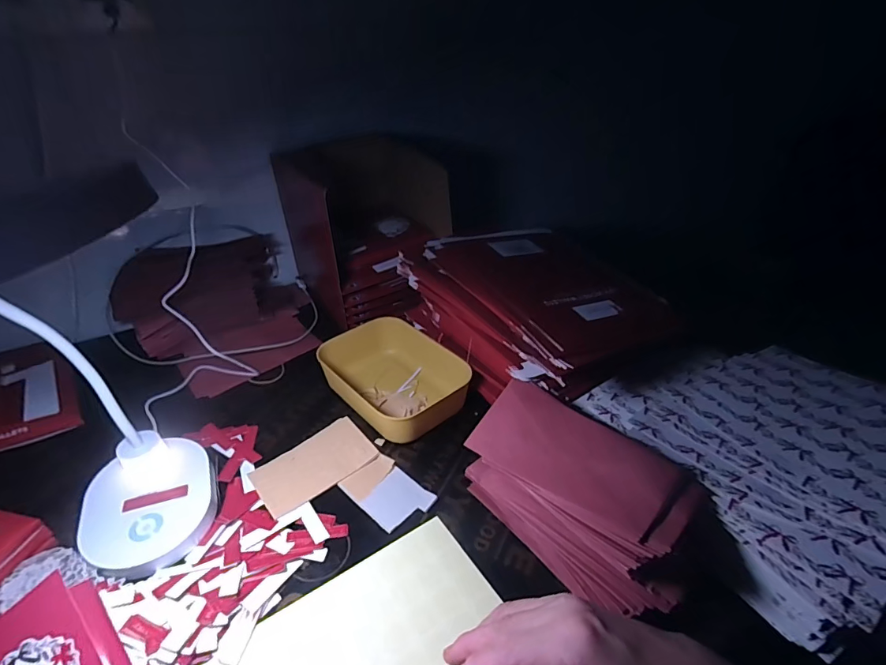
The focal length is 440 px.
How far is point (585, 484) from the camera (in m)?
0.38
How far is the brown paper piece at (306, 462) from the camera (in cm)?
50.7
